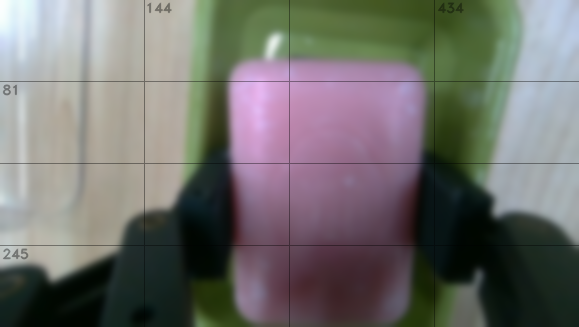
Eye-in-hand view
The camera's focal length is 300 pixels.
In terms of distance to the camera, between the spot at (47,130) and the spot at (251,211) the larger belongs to the spot at (47,130).
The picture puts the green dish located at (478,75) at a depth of 8.7cm.
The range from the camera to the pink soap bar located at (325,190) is 8.0cm.
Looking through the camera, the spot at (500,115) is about 8.5cm away.
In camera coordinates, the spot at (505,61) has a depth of 8.2cm.
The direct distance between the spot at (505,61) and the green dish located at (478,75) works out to 0.7cm.
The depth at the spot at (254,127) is 7.8cm.
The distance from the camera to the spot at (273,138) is 7.8cm.
